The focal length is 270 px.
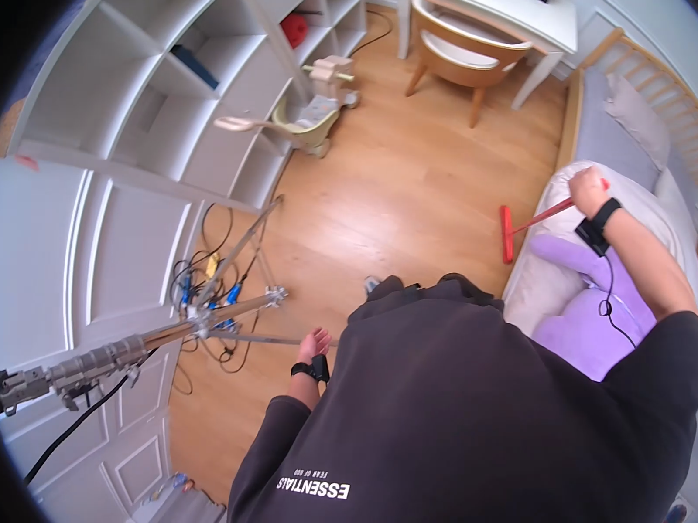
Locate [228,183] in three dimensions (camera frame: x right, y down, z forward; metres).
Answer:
(-0.567, -0.366, 1.130)

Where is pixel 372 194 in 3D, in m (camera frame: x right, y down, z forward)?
(0.128, -0.388, 1.518)

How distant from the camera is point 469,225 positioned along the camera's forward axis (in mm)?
1416

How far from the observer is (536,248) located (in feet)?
3.153

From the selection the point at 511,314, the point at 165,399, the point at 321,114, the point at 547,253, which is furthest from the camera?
the point at 165,399

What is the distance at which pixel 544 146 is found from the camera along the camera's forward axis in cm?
120.4

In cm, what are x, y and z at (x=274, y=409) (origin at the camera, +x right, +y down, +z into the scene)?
(-12.3, 22.7, 36.4)

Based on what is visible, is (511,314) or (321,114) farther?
(321,114)

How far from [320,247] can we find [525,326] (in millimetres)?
1130

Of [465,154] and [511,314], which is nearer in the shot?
[511,314]

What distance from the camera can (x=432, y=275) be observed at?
1395 millimetres

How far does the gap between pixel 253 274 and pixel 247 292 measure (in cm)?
12.9

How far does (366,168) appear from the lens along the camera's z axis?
4.929 ft

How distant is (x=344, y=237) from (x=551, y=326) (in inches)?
45.19

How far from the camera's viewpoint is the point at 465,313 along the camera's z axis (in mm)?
386

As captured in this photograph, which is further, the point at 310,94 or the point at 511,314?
the point at 310,94

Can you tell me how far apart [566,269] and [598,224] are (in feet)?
2.940

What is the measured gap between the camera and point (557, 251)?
35.03 inches

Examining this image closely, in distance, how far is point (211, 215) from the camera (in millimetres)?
1599

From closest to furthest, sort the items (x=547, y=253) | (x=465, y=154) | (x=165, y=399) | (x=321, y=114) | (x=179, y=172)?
(x=179, y=172)
(x=547, y=253)
(x=321, y=114)
(x=465, y=154)
(x=165, y=399)

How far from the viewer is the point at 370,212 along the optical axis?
150.6 centimetres

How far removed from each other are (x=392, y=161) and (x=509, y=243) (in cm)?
80.4

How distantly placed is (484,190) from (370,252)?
77.5 cm
